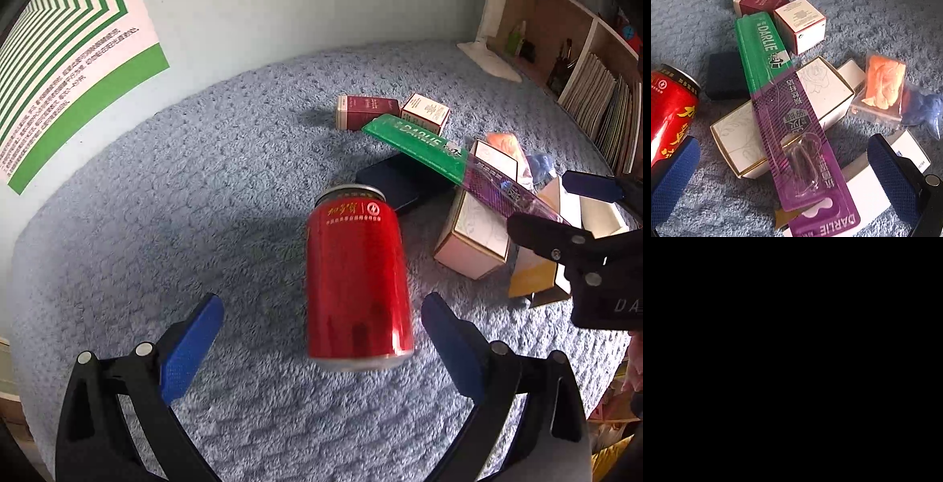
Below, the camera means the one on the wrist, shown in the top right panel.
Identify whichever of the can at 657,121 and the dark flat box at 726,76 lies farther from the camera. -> The dark flat box, it's more distant.
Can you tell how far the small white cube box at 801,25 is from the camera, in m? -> It's roughly 0.193 m from the lens.
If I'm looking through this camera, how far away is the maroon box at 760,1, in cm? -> That's 22.1 cm.
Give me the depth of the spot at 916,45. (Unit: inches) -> About 9.1 in.
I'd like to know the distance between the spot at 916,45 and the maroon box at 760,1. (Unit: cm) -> Looks like 20.9 cm.
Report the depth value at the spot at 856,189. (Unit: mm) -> Its depth is about 129 mm.
